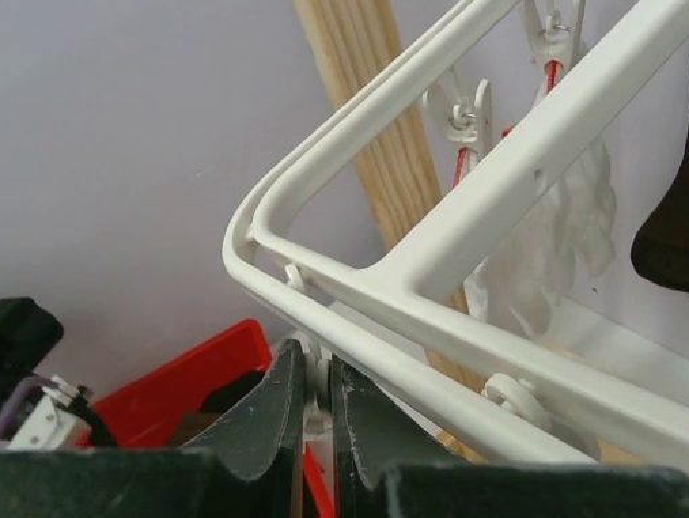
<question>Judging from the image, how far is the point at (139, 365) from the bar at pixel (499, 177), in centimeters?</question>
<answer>68.8 centimeters</answer>
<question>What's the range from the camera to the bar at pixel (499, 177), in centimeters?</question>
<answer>14.9 centimeters</answer>
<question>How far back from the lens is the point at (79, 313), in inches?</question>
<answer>25.8 inches</answer>
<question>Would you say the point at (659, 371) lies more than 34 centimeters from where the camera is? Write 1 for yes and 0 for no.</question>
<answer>1</answer>
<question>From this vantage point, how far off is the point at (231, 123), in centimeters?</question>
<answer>66.7 centimeters</answer>
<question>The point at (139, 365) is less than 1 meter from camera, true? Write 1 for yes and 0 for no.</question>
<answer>1</answer>
